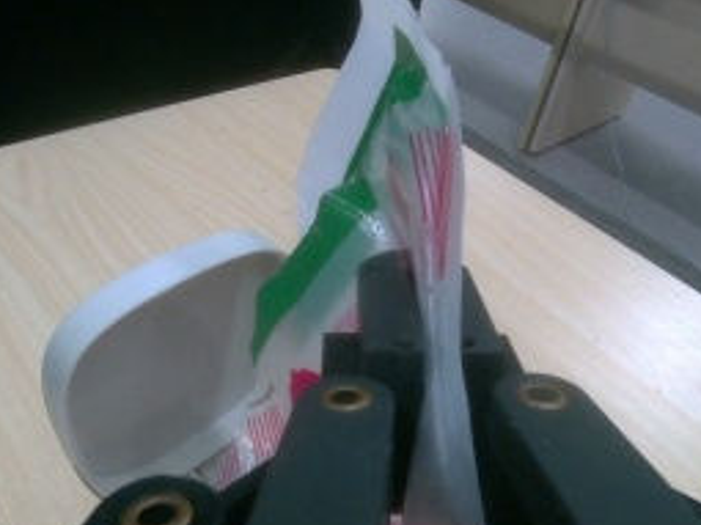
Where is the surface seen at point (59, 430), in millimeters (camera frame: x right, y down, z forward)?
(-69, 40, 142)

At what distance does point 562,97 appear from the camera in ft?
5.782

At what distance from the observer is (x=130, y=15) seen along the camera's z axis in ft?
1.862

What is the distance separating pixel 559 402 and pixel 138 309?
3.88 inches

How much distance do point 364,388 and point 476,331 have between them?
0.071 feet

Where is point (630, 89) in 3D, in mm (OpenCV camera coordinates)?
(997, -616, 2111)

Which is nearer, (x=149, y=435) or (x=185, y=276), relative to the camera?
(x=185, y=276)

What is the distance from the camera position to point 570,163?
6.365 feet

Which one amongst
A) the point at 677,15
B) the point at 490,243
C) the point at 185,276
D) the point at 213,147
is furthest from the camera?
the point at 677,15

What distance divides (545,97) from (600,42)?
0.657 ft

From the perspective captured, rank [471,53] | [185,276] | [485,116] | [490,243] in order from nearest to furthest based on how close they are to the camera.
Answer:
[185,276], [490,243], [485,116], [471,53]

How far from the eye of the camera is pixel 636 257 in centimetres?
47.4

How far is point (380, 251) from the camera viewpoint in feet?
0.393

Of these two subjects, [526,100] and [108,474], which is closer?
[108,474]

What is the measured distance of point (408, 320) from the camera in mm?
88

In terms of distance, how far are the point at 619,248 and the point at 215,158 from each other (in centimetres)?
33.7

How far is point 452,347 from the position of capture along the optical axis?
0.270 feet

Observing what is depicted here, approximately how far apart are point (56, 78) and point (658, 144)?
2097 millimetres

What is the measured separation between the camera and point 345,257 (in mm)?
134

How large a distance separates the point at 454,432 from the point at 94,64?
595 millimetres

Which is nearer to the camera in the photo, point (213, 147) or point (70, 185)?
point (70, 185)

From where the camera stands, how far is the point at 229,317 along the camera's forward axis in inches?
6.61

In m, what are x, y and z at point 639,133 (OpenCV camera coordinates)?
(1.053, -0.472, 2.168)
